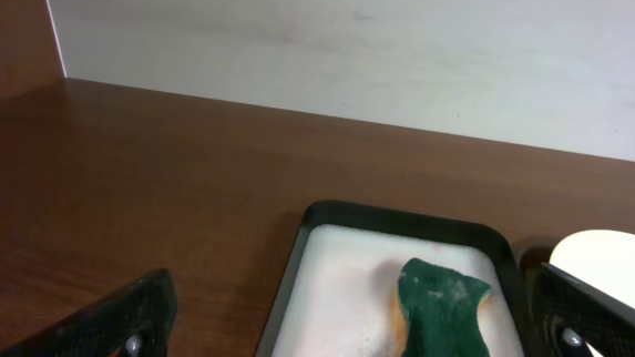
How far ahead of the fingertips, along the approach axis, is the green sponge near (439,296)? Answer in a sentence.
Looking down the gripper's axis, the fingertips are behind the green sponge near (439,296) by 12.2 cm.

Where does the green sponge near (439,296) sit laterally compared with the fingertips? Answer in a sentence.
The left-right offset of the green sponge near (439,296) with respect to the end effector is 6.2 cm right.

